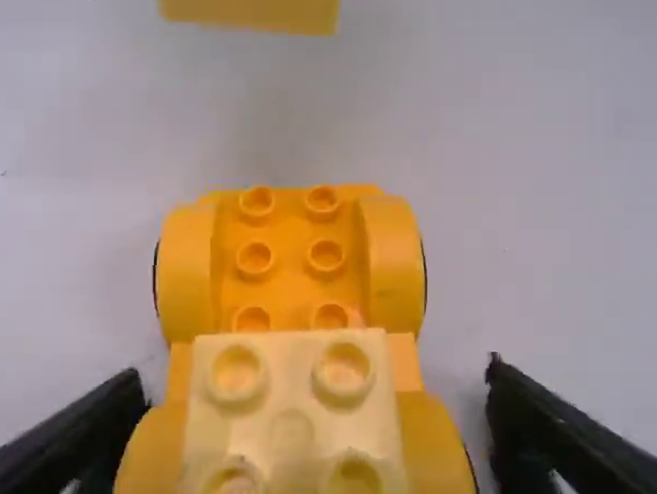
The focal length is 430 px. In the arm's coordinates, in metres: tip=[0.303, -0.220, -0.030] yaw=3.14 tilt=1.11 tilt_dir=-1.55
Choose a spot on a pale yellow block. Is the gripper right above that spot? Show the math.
Pale yellow block: pixel (291, 406)
Where the gripper would land: (317, 389)
Error right in the image ≈ -0.002 m
Error up in the image ≈ -0.011 m
Image right, in the arm's axes = (cos(yaw), sin(yaw)) = (cos(3.14), sin(3.14)) = (-1.000, 0.002)
Image up, in the arm's axes = (-sin(yaw), cos(yaw)) = (-0.002, -1.000)
Move = error right × image right + error up × image up = -0.002 × (-1.000, 0.002) + (-0.011) × (-0.002, -1.000) = (0.002, 0.011) m
New position = tip + move = (0.303, -0.220) + (0.002, 0.011) = (0.305, -0.209) m
Length of the move = √(0.002² + 0.011²) = 0.011 m
Lined up (within 0.02 m)? 0.011 < 0.02, so yes
